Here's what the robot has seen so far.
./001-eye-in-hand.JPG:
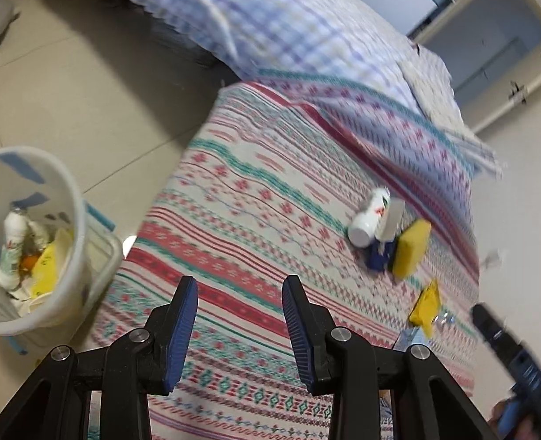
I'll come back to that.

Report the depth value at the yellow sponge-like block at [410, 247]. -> Approximately 0.332 m.
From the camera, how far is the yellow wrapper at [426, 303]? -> Looks like 0.372 m.
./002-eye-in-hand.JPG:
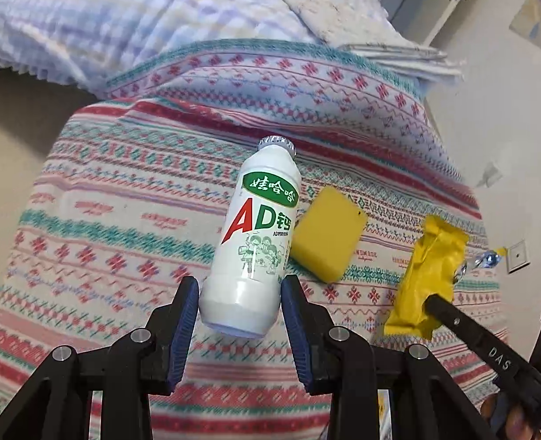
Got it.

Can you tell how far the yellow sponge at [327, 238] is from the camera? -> Maybe 0.251 m.
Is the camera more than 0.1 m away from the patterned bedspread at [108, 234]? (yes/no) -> yes
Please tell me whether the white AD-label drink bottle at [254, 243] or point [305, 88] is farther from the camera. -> My answer is point [305, 88].
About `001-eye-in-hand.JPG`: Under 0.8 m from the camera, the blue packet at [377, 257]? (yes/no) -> yes
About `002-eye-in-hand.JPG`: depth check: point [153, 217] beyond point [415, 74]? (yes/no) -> no
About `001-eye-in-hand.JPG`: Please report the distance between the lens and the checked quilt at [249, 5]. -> Looks like 0.409 m.
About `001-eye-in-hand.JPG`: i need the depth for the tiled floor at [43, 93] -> Its depth is about 0.478 m.
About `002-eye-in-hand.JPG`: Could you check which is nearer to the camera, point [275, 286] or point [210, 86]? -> Going with point [275, 286].
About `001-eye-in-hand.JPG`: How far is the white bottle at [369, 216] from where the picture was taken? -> That's 0.333 m.
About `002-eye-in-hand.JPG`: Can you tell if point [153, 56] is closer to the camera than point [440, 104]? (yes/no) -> yes
